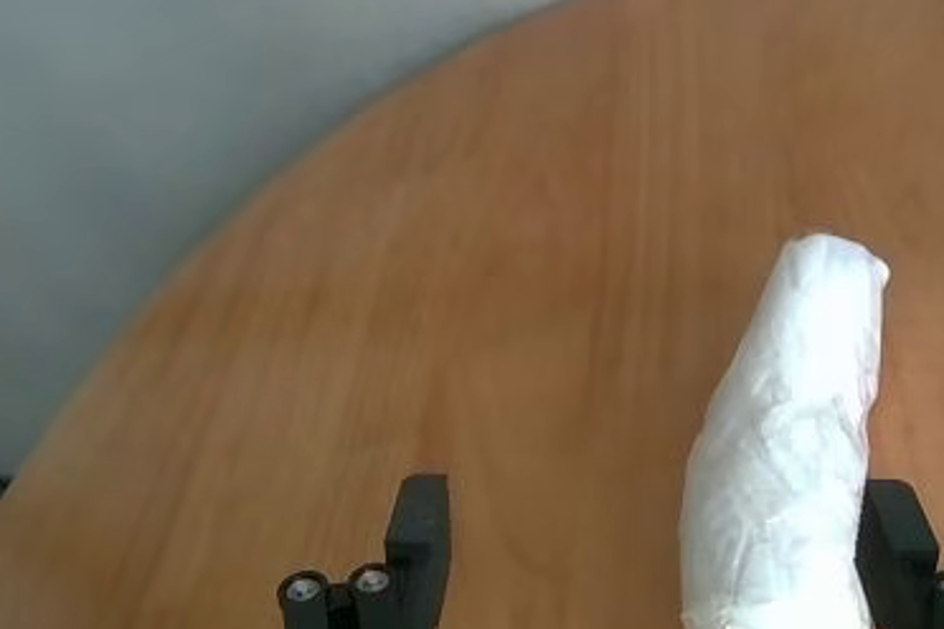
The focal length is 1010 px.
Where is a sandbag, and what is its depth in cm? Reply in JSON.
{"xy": [795, 467], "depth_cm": 25.0}
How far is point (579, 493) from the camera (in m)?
0.336
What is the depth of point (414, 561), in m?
0.145
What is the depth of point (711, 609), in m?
0.231
